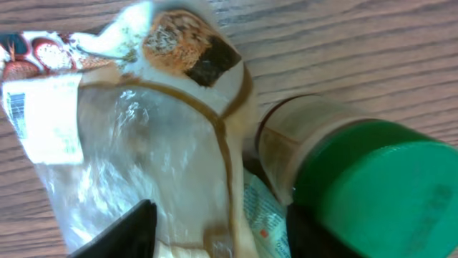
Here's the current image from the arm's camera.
[request] Would you say the barcode at (13, 97) is less than 7 cm from the gripper's fingertips? Answer yes or no.
[reply] no
[request] Left/right offset of the green round lid with respect to the end effector (centimeters)?
[reply] right: 5.4 cm
[request] I need to line up with the packet at (166, 107). How far sideways (centimeters)?
[reply] left: 3.1 cm
